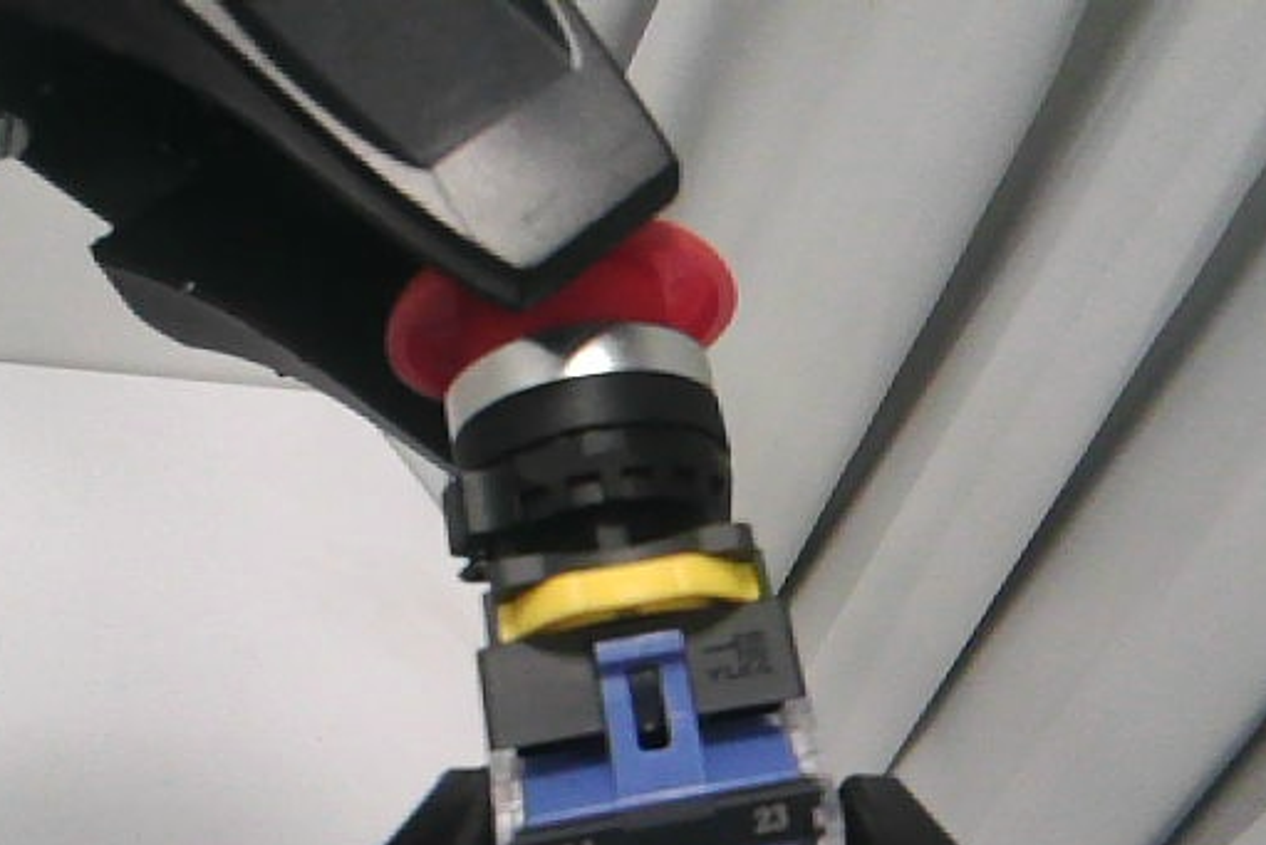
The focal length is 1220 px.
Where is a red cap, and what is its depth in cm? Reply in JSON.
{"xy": [558, 313], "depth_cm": 11.6}
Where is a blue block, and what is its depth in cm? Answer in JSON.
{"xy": [667, 841], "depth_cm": 10.1}
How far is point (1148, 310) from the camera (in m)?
0.49
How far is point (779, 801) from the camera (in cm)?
10.2
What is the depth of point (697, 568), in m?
0.11
